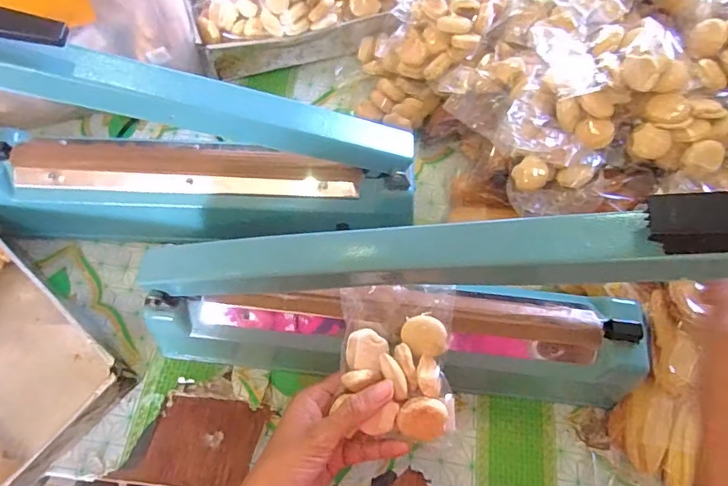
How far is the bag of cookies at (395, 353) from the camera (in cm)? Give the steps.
Endpoints: (400, 285), (400, 439)
Actual size ≈ 11.3 cm
Apparent size = 439 - 285 = 154 px
Focal length ≈ 490 px
Distance from the camera = focal length × actual size / apparent size = 490 × 11.3 / 154 = 36.0 cm
